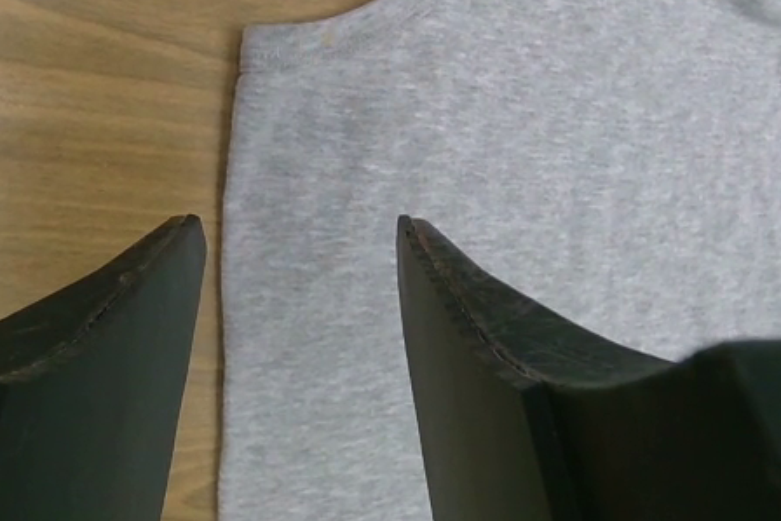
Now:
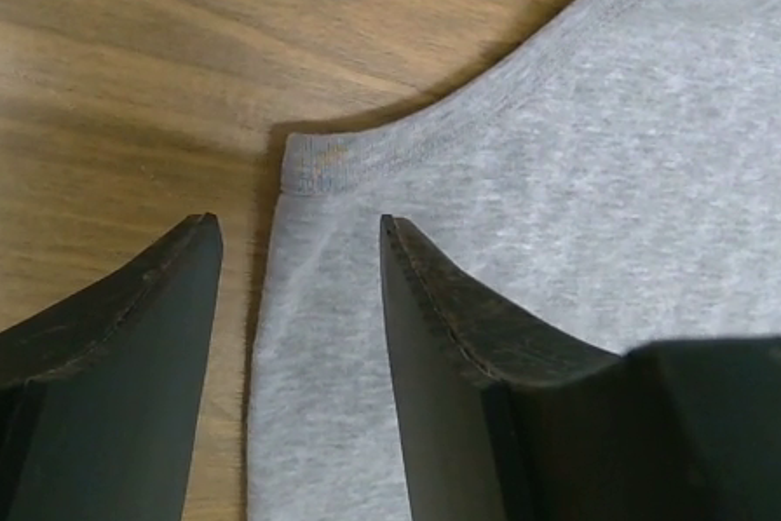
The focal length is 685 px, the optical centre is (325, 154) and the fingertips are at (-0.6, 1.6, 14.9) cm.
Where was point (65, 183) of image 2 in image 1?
[38, 177]
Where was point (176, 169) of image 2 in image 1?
[124, 158]
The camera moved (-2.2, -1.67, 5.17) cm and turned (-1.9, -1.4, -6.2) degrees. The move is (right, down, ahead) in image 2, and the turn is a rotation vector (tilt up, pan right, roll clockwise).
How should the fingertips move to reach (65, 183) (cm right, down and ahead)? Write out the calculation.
Match in image 1: (38, 177)
Lens distortion: small
Corrected for the turn = (38, 177) rotated by (1.9, 1.4, 6.2) degrees = (58, 124)
Shift in y = 124 - 183 = -59 px
Pixels from centre = 124 - 154 = -30 px
Depth = (focal length * move down - pixels from centre * move ahead) / shift = (685 * (-1.67) - (-30) * 5.17) / (-59) = (-1143.95 - (-155.1)) / (-59) = -988.85 / (-59) = 16.8 cm
Right of the camera = (x - centre x) * depth / focal length = (65 - 325) * 16.8 / 685 = -6.4 cm
Down from the camera = (y - centre y) * depth / focal length = (183 - 154) * 16.8 / 685 = 0.7 cm
From the fingertips = (right, down, depth) - fingertips = (-6.4, 0.7, 16.8) - (-0.6, 1.6, 14.9) = (-5.8, -0.9, 1.9) cm
Between the fingers? no
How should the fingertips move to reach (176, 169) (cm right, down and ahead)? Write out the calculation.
Match in image 1: (124, 158)
Lens distortion: small
Corrected for the turn = (124, 158) rotated by (1.9, 1.4, 6.2) degrees = (144, 115)
Shift in y = 115 - 169 = -54 px
Pixels from centre = 115 - 154 = -39 px
Depth = (focal length * move down - pixels from centre * move ahead) / shift = (685 * (-1.67) - (-39) * 5.17) / (-54) = (-1143.95 - (-201.63)) / (-54) = -942.32 / (-54) = 17.5 cm
Right of the camera = (x - centre x) * depth / focal length = (176 - 325) * 17.5 / 685 = -3.8 cm
Down from the camera = (y - centre y) * depth / focal length = (169 - 154) * 17.5 / 685 = 0.4 cm
From the fingertips = (right, down, depth) - fingertips = (-3.8, 0.4, 17.5) - (-0.6, 1.6, 14.9) = (-3.2, -1.2, 2.6) cm
Between the fingers? no
